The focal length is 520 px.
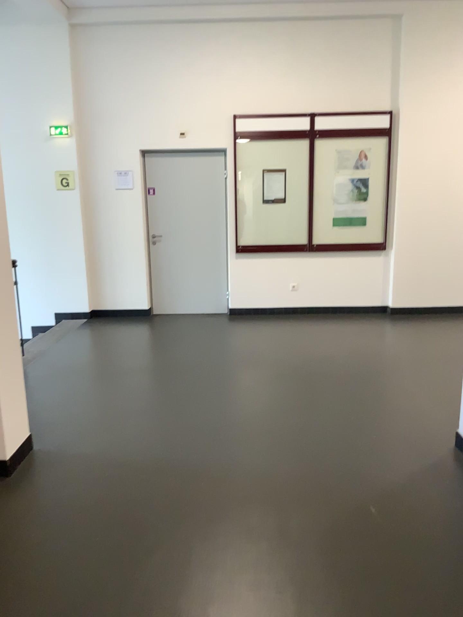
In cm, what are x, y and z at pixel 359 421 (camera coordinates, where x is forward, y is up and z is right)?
(336, -75, 83)

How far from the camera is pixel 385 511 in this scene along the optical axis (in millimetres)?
2400

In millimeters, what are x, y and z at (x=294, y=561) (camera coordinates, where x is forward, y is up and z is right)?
(2074, -1026, 248)

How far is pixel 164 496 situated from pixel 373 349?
2.93 m

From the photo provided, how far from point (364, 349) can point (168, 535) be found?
3108 mm

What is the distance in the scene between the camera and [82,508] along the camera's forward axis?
2.45 meters

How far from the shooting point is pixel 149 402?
12.2 feet

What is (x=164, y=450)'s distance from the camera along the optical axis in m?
3.00

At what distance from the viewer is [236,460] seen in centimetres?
288

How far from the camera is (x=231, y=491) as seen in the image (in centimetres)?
257

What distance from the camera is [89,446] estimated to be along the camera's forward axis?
3061 millimetres

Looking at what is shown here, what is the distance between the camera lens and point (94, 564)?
2078 mm

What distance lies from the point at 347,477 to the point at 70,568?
141cm

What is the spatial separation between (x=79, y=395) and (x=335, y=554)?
2355 mm

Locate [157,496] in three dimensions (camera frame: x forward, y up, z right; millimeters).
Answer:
(2543, -937, -374)

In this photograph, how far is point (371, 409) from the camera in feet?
11.6
